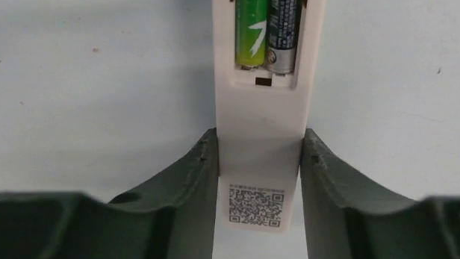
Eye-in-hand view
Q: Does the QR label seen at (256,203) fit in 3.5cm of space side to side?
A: yes
